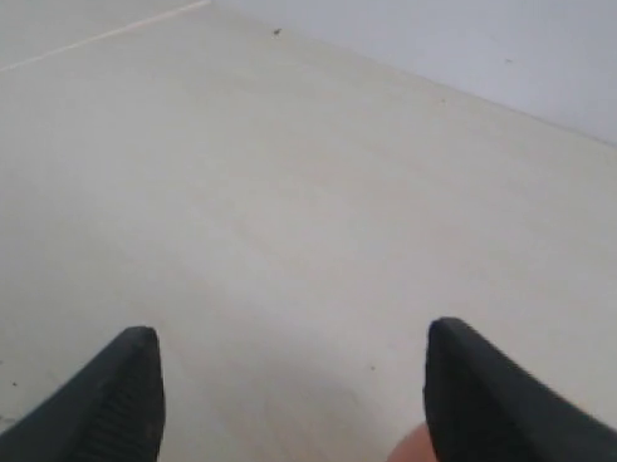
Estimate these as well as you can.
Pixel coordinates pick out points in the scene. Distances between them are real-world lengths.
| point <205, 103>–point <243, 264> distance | 18.3 centimetres |
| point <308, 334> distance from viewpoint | 27.9 centimetres |
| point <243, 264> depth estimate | 31.6 centimetres |
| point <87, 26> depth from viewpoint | 59.0 centimetres |
